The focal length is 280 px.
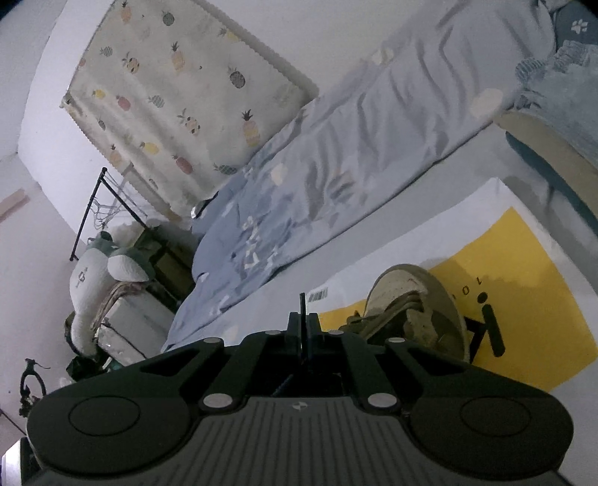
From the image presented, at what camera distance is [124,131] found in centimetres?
135.2

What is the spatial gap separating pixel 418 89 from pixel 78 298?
1.842 meters

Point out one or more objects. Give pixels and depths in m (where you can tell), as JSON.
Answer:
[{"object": "cream curtain", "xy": [179, 93], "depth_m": 1.191}, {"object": "flat glossy sheet", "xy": [523, 269], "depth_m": 0.194}, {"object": "bed quilt", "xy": [317, 176], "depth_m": 0.797}, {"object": "shoe", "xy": [415, 307]}]

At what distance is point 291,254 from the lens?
696mm

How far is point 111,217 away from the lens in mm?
1602

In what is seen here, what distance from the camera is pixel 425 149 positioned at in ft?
1.772

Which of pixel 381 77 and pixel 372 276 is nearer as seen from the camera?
pixel 372 276

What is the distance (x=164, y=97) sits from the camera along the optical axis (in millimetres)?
1210

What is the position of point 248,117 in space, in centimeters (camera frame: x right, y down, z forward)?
(-23.9, -64.3, 120.8)

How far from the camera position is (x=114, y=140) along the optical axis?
1.388m

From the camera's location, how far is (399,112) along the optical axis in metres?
0.648

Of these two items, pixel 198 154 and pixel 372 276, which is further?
pixel 198 154

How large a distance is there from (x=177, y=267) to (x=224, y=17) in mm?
1428

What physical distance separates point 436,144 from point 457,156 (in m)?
0.078

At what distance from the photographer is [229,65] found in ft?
3.550

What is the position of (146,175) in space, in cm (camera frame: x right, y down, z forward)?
(-93.0, -47.4, 148.2)

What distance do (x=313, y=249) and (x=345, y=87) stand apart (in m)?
0.702

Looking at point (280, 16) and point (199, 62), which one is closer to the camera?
point (280, 16)
